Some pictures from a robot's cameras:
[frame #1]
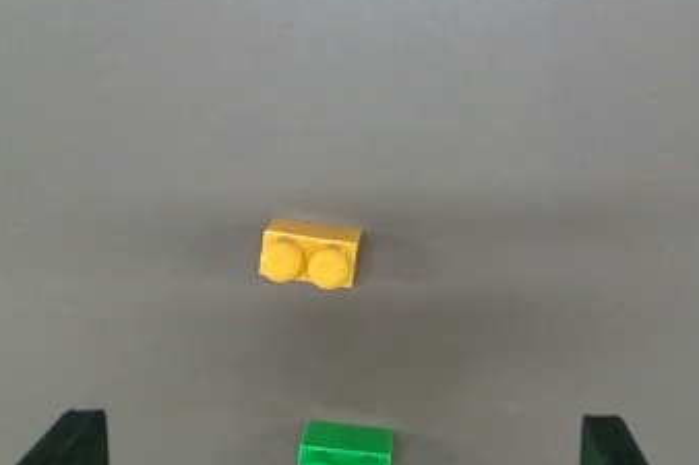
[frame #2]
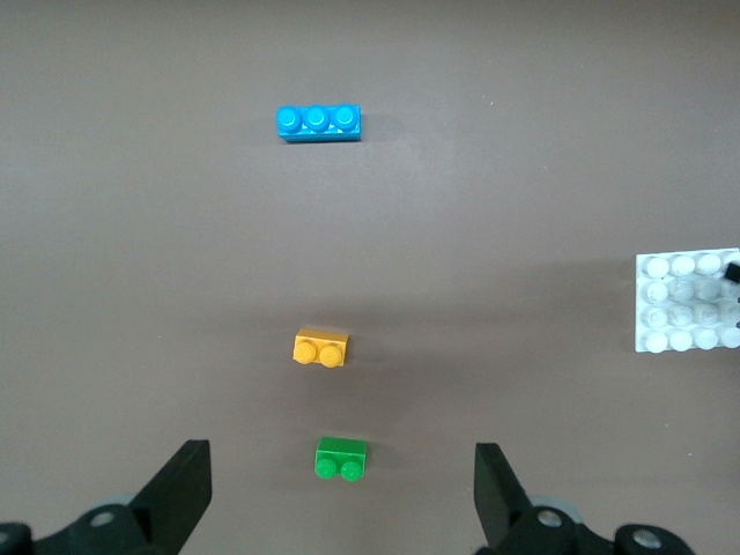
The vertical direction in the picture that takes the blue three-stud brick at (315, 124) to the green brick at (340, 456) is down.
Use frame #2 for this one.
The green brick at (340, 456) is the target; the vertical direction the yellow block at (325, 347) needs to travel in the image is down.
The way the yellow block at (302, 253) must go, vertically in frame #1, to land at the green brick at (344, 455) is down.
